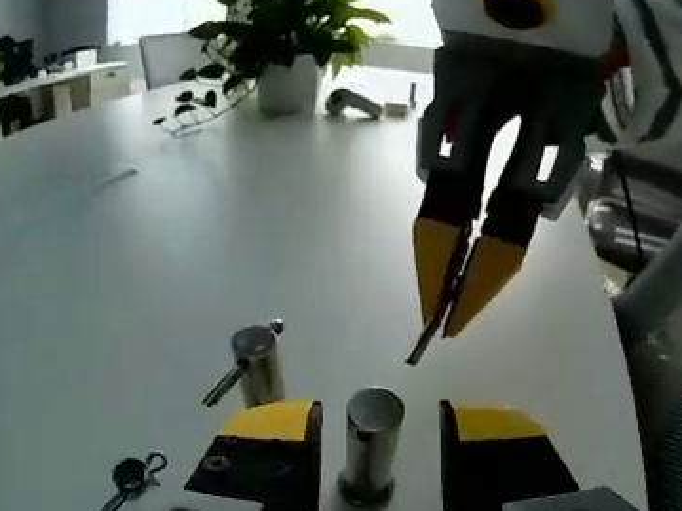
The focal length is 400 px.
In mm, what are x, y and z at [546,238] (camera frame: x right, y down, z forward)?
(213, -15, 381)

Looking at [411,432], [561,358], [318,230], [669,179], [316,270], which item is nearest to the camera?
[411,432]

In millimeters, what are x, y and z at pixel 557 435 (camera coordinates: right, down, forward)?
(117, 103, 184)

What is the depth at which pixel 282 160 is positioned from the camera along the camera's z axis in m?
0.55

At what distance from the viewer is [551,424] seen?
7.52 inches

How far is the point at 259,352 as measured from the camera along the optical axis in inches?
6.02

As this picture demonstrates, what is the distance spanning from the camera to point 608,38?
11.6cm

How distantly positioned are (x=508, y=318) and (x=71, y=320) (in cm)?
32.0

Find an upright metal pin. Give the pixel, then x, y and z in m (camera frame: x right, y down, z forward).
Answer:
(371, 445), at (0.009, 0.066, 0.129)

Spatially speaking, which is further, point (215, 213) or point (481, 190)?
point (215, 213)

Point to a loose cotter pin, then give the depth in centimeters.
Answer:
(130, 479), 10.0 centimeters

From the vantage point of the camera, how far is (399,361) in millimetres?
238

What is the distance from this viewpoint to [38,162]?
0.53 metres

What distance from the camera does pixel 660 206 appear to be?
3.584ft

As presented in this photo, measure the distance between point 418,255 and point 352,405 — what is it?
69mm

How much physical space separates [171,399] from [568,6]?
261 millimetres

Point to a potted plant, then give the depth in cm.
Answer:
(282, 46), 67.8 cm

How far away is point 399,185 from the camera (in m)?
0.48

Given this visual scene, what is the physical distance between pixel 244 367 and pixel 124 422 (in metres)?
0.10

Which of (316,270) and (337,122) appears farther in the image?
(337,122)
